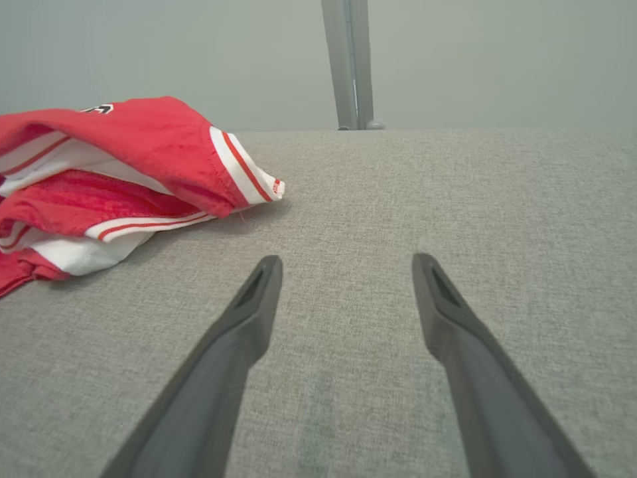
Input: camera to the pale wall seen at (508,60) longer than camera to the surface at (383,178)? True or false?
Output: True
Input: camera to the upright metal post seen at (348,62) longer than camera to the surface at (55,103)? True or false?
Output: False
Input: camera to the surface at (49,449) longer than camera to the surface at (95,256)? True or false?
Output: False
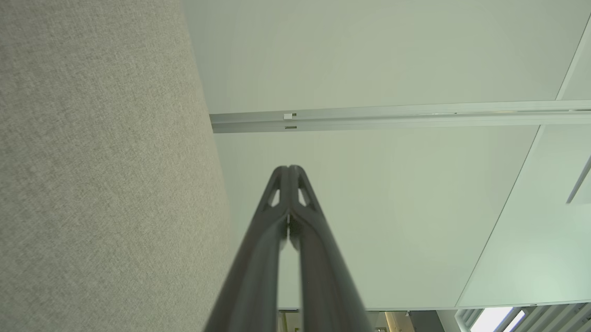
Input: camera to the light rail seen at (390,117) longer than camera to the surface at (552,191)? True or false?
Output: False
Input: camera to the surface at (434,3) longer than camera to the surface at (47,167)? True or false?
Output: True
Input: camera to the surface at (537,213) longer than camera to the surface at (415,8)? True or false?
Output: True
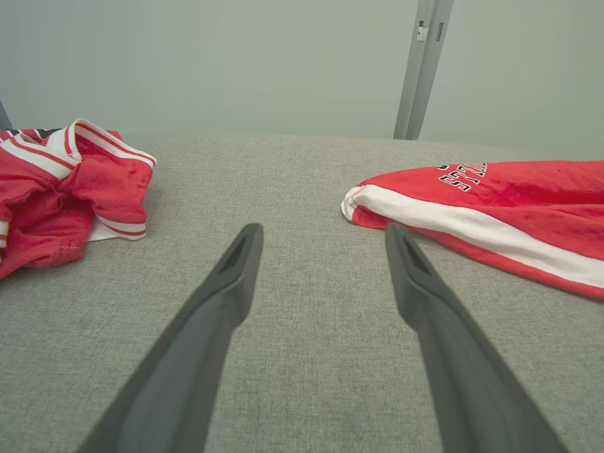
Input: camera to the surface at (425,106) longer than camera to the surface at (186,277)? True or false?
Output: True
Input: camera to the garment seen at (540,214) longer than camera to the surface at (50,433)? True or false?
Output: True
Input: camera to the surface at (365,367) longer than camera to the surface at (374,211)? True or false?
Output: False
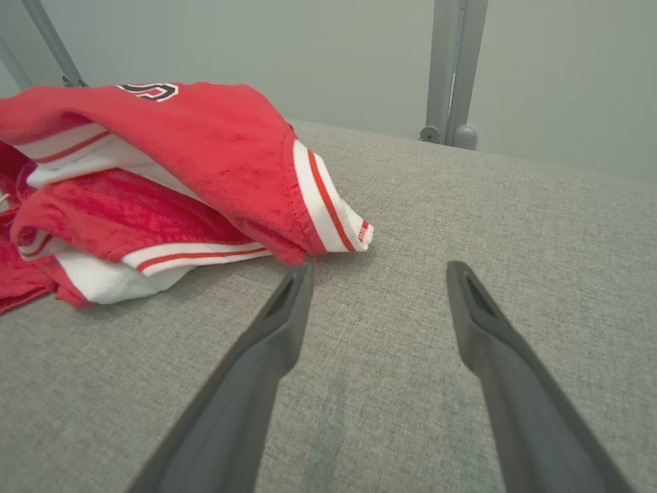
Input: camera to the surface at (248,24) longer than camera to the garment seen at (147,185)? True or false?
Output: True
Input: camera to the surface at (369,355) longer than camera to the surface at (371,26)? True or false?
Output: False
Input: camera to the surface at (555,137) longer than camera to the surface at (161,24)? True or false?
Output: False
